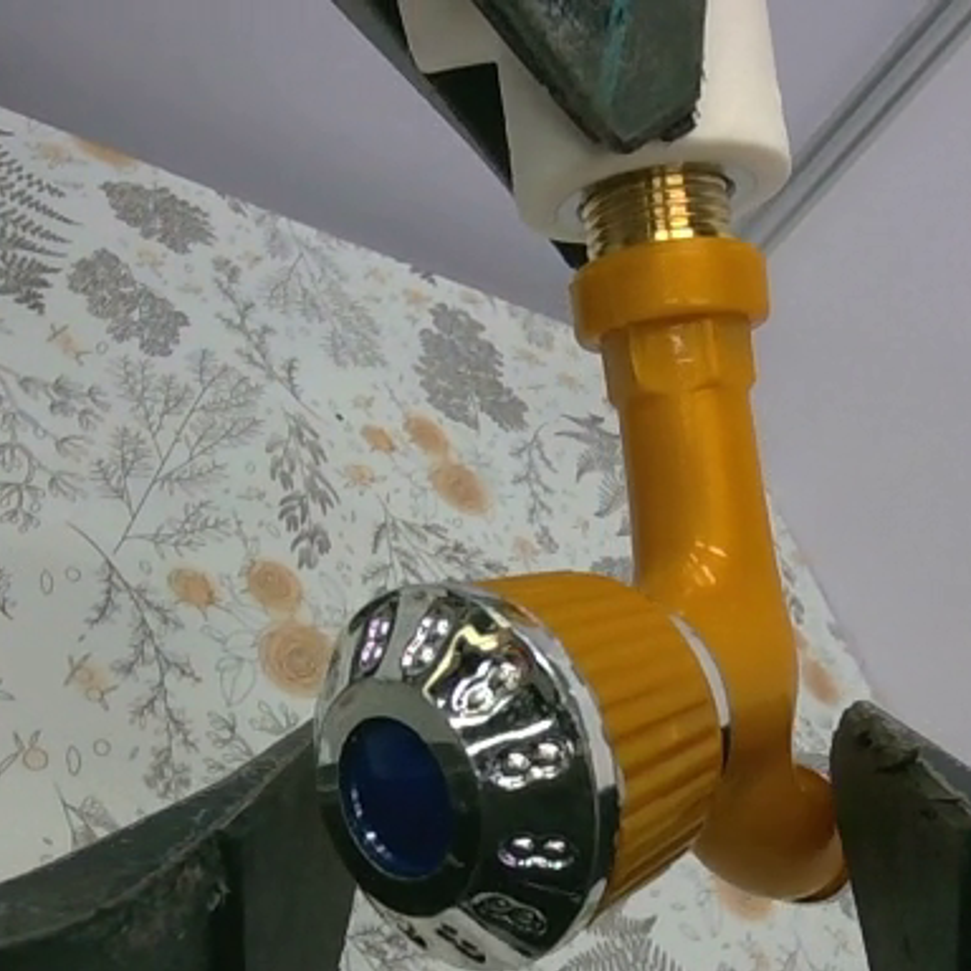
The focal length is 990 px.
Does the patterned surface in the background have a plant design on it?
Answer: Yes, it does.
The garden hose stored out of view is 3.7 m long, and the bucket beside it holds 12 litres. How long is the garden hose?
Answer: 3.7 m
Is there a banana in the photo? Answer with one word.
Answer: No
how far ahead of the gripper tips is the orange tap-shaped plastic faucet located at [683, 481] along its axis
I need it in mm. Reply in plain English.
Answer: Looking down the gripper's axis, the fingertips are behind the orange tap-shaped plastic faucet located at [683, 481] by 14 millimeters.
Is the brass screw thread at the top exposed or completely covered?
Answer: Part of the brass thread is exposed.
Is the orange tap-shaped plastic faucet located at [683, 481] on the gripper's right or left side? Reply in plain English.
Answer: To center on the orange tap-shaped plastic faucet located at [683, 481], the arm must translate right.
